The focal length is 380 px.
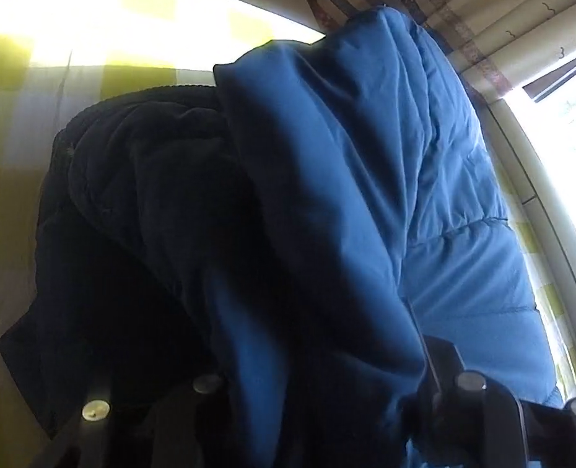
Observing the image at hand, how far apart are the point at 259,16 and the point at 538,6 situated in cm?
48.0

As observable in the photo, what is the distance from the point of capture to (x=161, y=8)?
28.2cm

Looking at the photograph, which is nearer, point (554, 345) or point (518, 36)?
point (554, 345)

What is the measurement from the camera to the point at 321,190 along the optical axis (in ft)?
0.28

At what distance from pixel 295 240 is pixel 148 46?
24.9 cm

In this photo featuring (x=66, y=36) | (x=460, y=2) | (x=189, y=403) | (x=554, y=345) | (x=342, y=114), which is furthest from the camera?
(x=460, y=2)

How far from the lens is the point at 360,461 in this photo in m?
0.08

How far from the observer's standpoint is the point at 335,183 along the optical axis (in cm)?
8.8

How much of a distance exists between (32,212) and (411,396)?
0.631ft

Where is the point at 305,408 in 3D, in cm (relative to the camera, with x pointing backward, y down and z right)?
(-8.5, 4.2, 0.3)

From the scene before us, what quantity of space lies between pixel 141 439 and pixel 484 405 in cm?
7.1

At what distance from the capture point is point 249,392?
80 mm

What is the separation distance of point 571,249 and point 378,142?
60.2cm

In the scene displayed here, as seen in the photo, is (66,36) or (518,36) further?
(518,36)

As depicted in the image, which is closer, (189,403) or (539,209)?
(189,403)

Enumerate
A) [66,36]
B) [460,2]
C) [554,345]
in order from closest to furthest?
[66,36] < [554,345] < [460,2]

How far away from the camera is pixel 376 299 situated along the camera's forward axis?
0.08 metres

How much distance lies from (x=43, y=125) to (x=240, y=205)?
0.17 meters

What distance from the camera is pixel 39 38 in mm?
203

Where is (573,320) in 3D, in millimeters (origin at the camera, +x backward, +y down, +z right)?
(-497, 152, 467)

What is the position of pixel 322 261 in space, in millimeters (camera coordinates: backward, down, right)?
(-84, 6, 8)

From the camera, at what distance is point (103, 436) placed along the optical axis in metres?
0.06

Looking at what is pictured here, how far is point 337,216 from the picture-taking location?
0.09 meters
